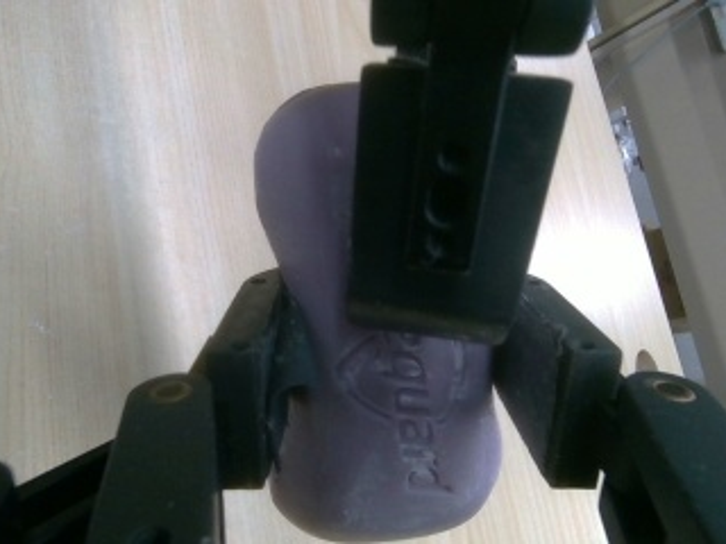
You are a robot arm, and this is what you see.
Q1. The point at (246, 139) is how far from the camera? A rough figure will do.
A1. 206 mm

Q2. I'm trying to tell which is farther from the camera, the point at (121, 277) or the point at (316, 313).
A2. the point at (121, 277)

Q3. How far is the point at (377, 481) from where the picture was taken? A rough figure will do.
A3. 83 mm

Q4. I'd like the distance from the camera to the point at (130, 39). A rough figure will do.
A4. 181 mm

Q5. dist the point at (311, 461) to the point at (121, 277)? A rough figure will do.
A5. 112 mm

